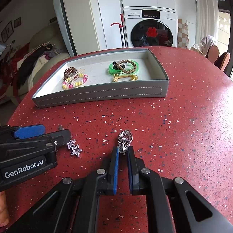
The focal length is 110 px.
Operator: Say how much deeper the grey tray near <99, 98> sits than the silver heart clip near <125, 139>. (Unit: cm)
Robot: Roughly 5.5 centimeters.
Operator: Of the point at <50, 60> and the silver star hair clip near <74, 148>, which has the smaller depth?
Robot: The silver star hair clip near <74, 148>.
Operator: Find the distance between the silver heart clip near <125, 139> and the round red speckled table near <196, 125>. (Unit: cm)
Robot: Roughly 11.1 centimeters.
